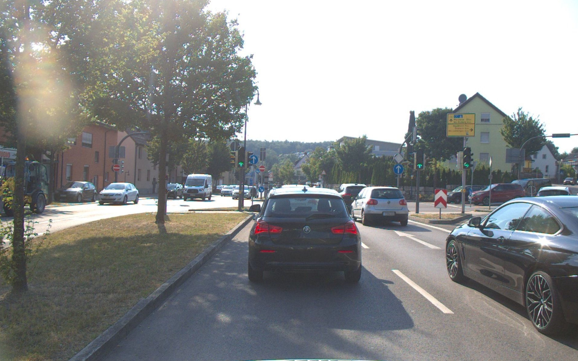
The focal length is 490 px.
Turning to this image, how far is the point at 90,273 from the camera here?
7410 mm

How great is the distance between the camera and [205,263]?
921 centimetres

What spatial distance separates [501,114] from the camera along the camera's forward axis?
220ft

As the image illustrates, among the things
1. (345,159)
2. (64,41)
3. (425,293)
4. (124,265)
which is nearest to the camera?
(64,41)

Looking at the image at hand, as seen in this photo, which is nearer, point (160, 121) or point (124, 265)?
point (124, 265)

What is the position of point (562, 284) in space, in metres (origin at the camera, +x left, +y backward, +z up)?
(-2.67, -4.76, -0.97)

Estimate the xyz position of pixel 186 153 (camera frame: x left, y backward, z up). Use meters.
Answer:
(13.18, -63.07, 3.28)

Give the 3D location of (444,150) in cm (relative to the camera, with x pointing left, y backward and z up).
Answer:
(-1621, -5101, 301)

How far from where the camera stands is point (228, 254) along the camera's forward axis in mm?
10409

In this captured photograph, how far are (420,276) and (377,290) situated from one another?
1529 millimetres

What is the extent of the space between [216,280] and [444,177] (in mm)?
51534

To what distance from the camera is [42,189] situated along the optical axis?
924 inches

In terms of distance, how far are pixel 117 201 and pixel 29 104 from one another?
2930 centimetres

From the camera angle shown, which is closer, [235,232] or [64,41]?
[64,41]

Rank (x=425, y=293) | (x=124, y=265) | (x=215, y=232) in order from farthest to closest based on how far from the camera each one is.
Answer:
(x=215, y=232) > (x=124, y=265) > (x=425, y=293)

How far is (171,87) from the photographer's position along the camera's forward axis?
16.5 meters

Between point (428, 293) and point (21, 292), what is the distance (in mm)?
5256

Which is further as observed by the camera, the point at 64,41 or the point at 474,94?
the point at 474,94

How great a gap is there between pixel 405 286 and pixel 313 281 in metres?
1.39

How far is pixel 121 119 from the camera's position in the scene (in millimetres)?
14698

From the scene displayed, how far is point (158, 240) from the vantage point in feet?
39.2

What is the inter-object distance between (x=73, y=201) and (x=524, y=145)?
47.4m

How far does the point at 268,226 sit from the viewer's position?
7.21 meters
